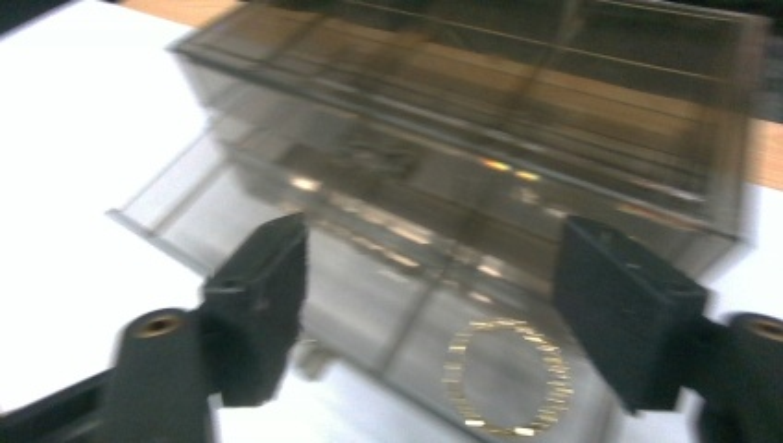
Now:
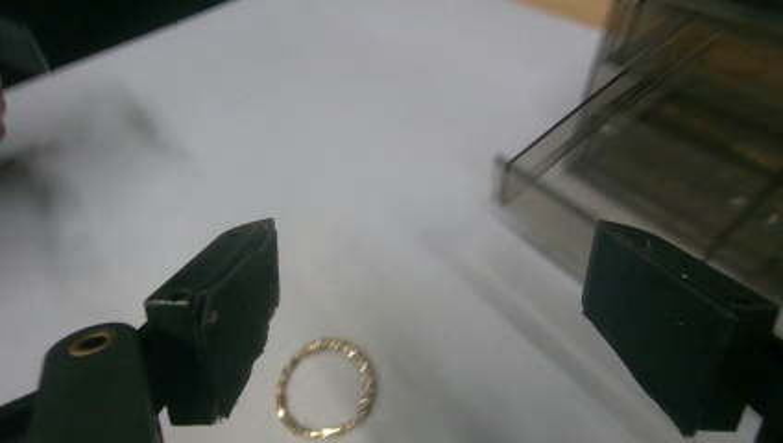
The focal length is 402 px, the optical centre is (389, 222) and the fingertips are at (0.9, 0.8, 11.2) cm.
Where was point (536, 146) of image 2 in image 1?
[144, 197]
